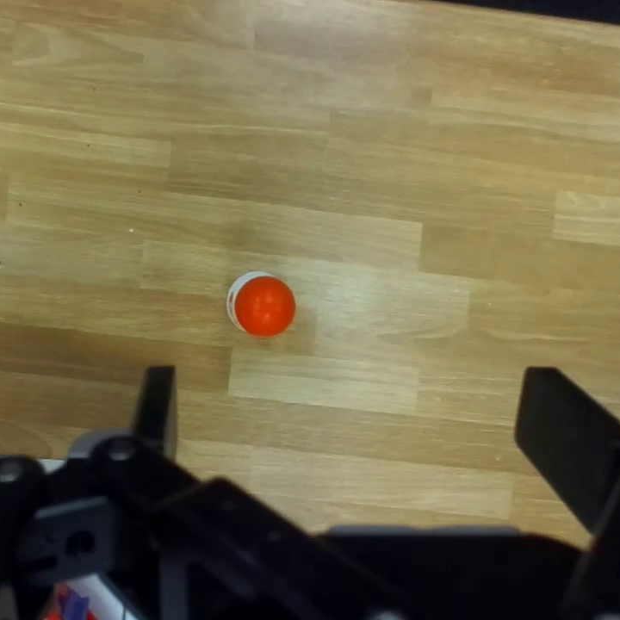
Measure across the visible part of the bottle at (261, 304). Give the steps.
Physical size ≈ 3.0 cm
Edges: (251, 335), (271, 275)
Apparent size = sqrt((271 - 251)^2 + (335 - 275)^2) = 63 px
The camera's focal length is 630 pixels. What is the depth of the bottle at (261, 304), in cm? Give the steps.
Depth = focal length * physical size / apparent size = 630 * 3.0 / 63 = 30.0 cm
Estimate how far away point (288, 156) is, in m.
0.346
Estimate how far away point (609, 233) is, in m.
0.355
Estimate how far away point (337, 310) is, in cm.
35.4
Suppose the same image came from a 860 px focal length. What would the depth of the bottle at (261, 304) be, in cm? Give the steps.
Depth = focal length * physical size / apparent size = 860 * 3.0 / 63 = 41.0 cm
